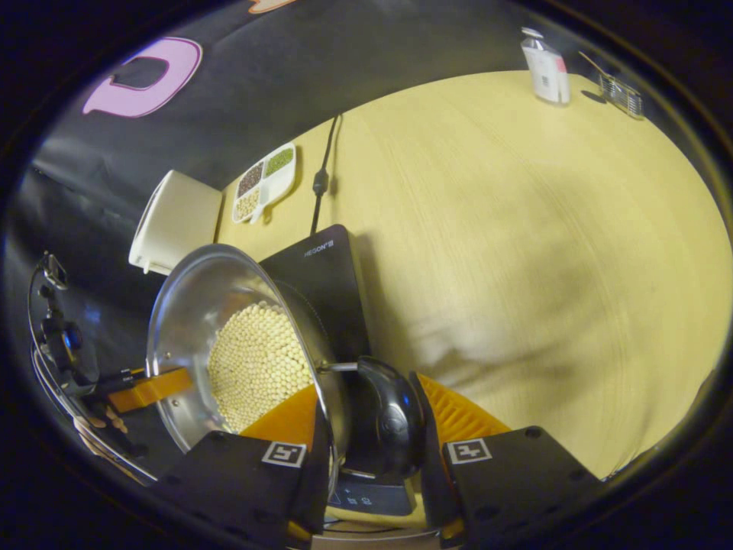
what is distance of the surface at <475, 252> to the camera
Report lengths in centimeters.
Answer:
21.0 cm
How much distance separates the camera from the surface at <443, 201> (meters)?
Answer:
0.238 m
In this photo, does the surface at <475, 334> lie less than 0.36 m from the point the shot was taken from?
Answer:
yes
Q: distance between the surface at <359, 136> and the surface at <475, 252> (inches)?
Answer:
11.1 in
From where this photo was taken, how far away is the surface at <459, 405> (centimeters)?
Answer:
9.7 cm
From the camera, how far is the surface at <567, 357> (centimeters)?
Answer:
14.4 cm
